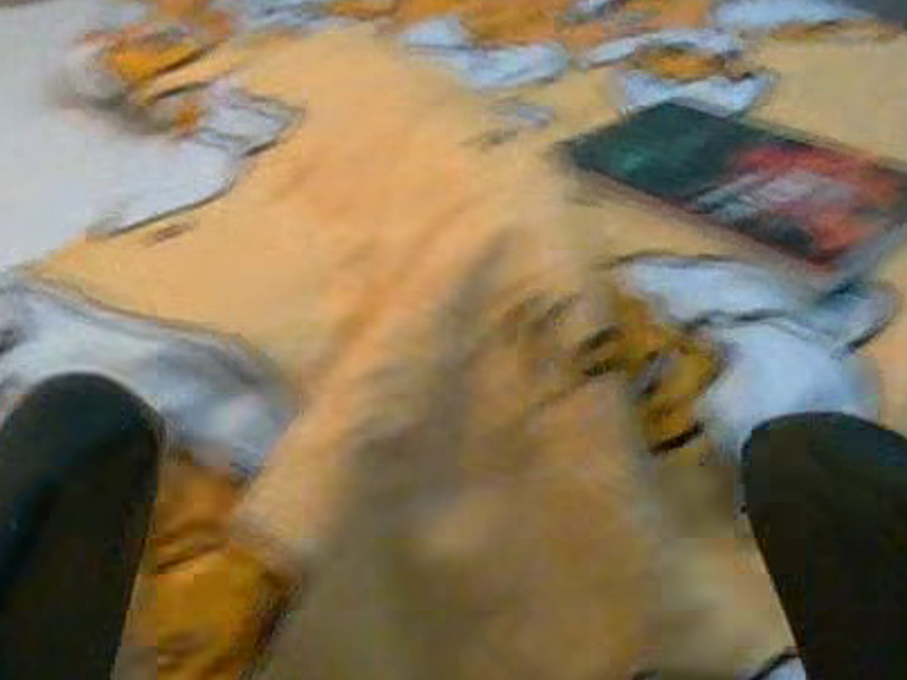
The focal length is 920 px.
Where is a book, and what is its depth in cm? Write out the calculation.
Pixel: (820, 206)
Endpoints: (576, 140), (905, 240)
Size in the image = √((905 − 576)² + (240 − 140)²) = 344 px
Real size ≈ 20.7 cm
Distance = focal length × real size ÷ size in the image = 920 × 20.7 ÷ 344 = 55.4 cm
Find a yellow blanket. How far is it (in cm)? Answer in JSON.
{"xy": [480, 570], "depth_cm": 44.4}
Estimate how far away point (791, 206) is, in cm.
52.0
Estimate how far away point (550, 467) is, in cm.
41.9
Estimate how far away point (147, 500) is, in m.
0.10
